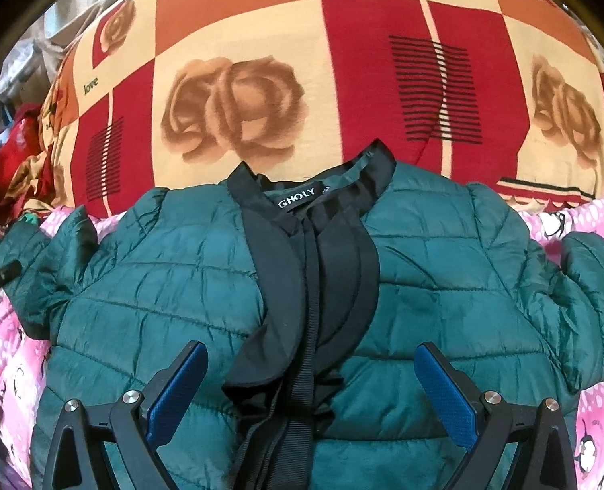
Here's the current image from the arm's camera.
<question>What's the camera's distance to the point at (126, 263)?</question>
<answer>Close to 19.2 centimeters.</answer>
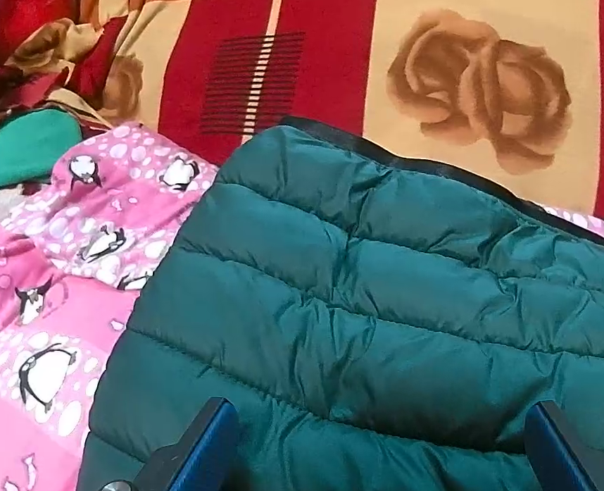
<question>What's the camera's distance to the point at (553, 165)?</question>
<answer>Close to 40.2 centimeters.</answer>
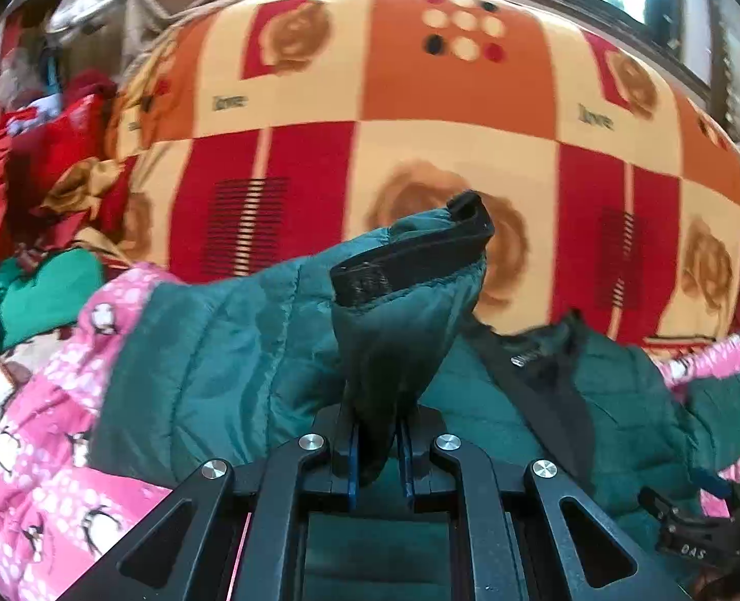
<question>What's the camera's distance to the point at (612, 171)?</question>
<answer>Close to 31.6 centimeters.</answer>
